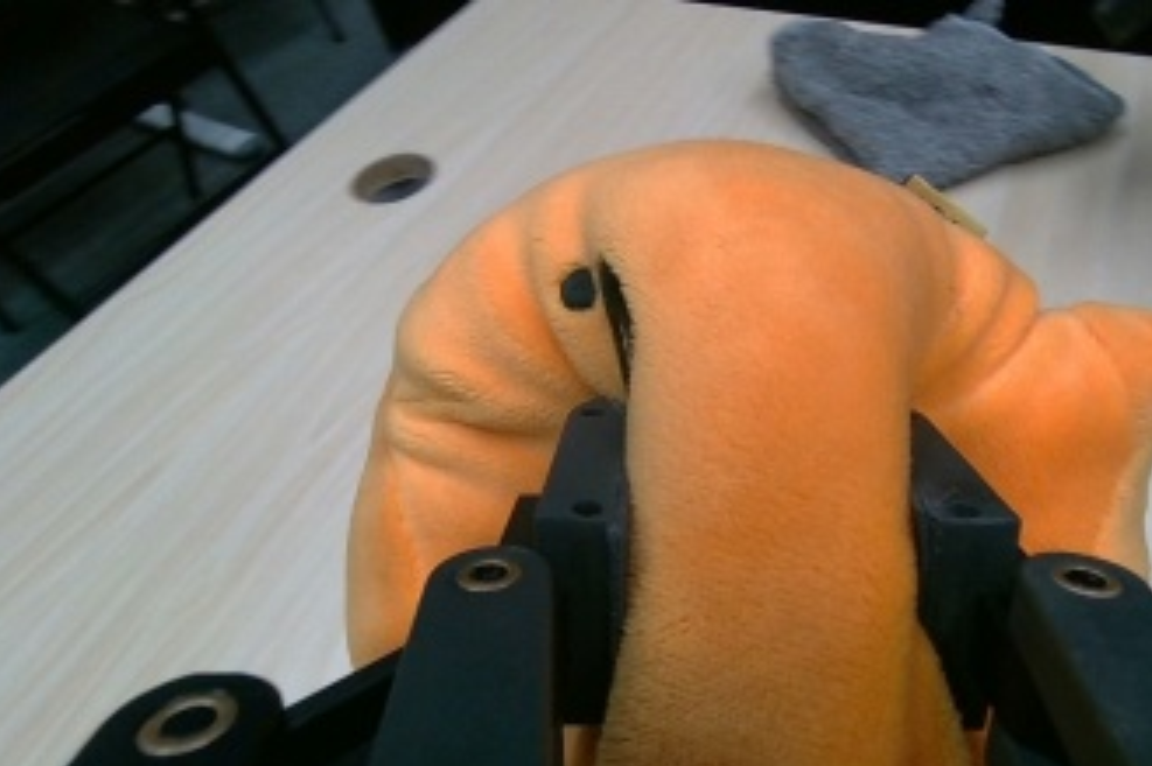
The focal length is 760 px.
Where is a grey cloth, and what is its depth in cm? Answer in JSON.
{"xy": [940, 103], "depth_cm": 41.0}
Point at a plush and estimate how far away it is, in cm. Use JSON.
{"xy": [821, 313], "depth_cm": 9.0}
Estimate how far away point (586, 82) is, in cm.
49.1
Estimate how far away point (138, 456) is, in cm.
33.0
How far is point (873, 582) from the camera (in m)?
0.079
